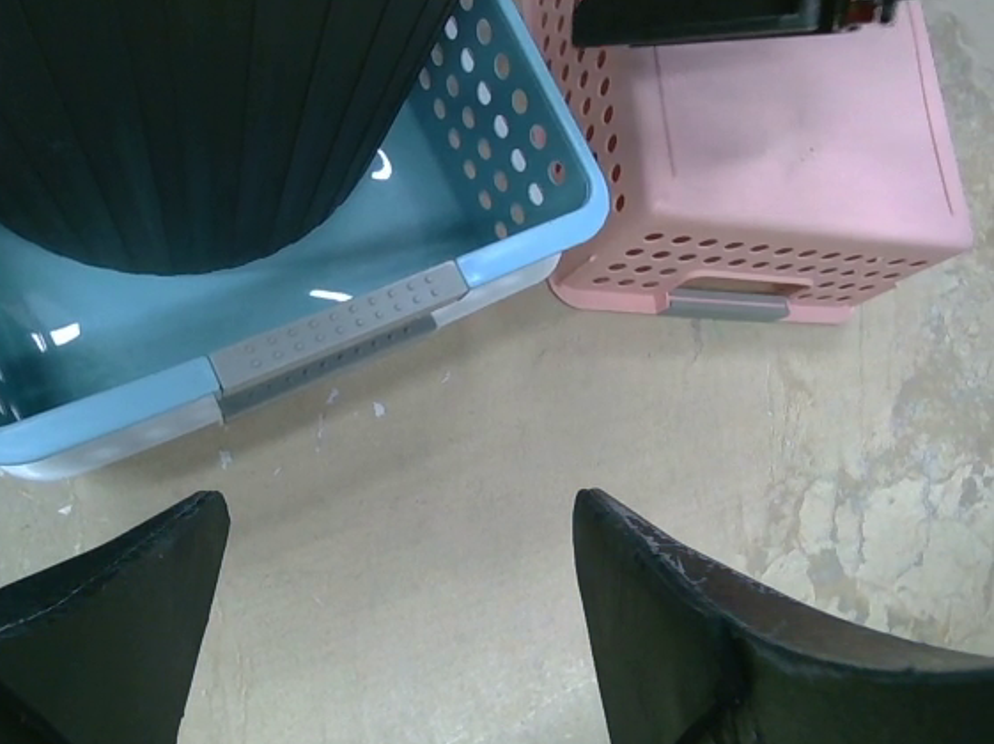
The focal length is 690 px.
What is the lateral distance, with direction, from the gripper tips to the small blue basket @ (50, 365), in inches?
Looks like 5.3 in left.
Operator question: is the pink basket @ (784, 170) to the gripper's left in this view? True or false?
False.
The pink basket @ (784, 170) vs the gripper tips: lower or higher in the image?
In the image, the pink basket @ (784, 170) appears higher than the gripper tips.
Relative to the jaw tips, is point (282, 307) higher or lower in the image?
Point (282, 307) is higher in the image.
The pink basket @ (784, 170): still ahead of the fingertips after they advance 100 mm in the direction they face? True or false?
True.
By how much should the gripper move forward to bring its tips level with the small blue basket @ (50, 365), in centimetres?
Looks like 9.6 cm.
